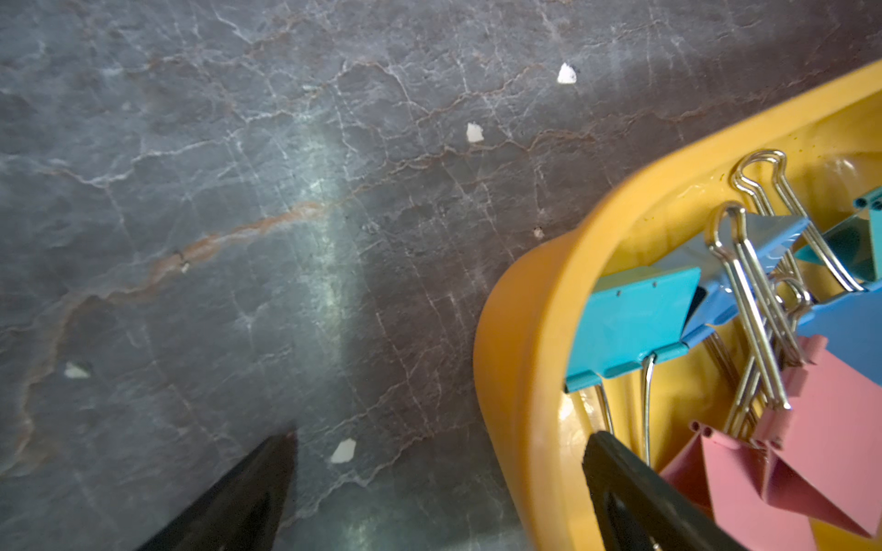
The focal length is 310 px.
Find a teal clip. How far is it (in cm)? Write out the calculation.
Position in the image: (635, 311)
Edges: (616, 274), (641, 360)
Span in the image = √((641 - 616)² + (360 - 274)²) = 90 px
Physical span ≈ 3.1 cm
Distance from the camera = focal length · physical span / span in the image = 310 · 3.1 / 90 = 10.7 cm
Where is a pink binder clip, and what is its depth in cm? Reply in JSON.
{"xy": [804, 433], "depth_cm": 9.7}
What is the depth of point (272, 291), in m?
0.101
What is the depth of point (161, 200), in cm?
9.6
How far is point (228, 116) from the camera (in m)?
0.101
